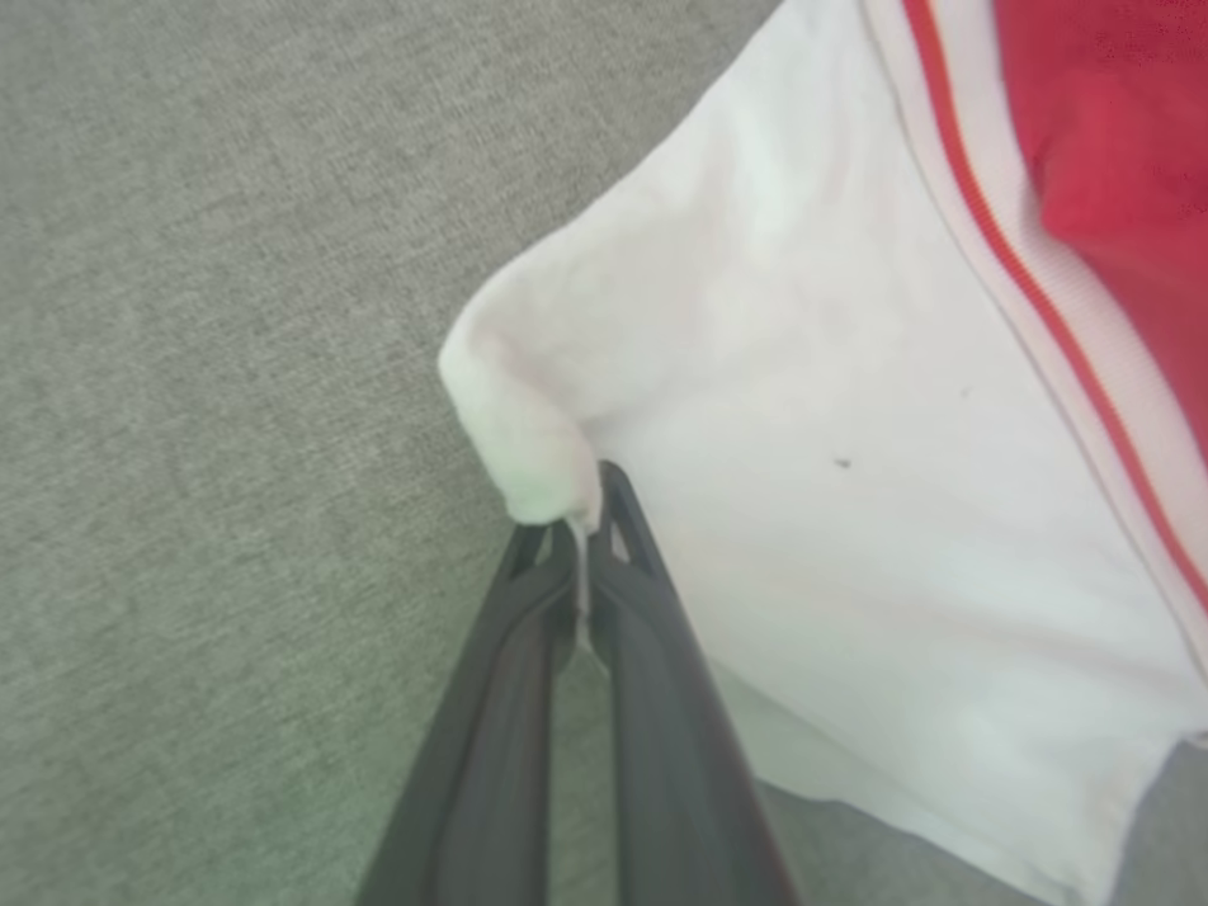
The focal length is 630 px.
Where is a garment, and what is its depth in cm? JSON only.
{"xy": [999, 607], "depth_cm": 10.4}
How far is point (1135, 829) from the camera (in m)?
0.107
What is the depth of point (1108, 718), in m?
0.101
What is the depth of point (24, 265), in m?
0.111
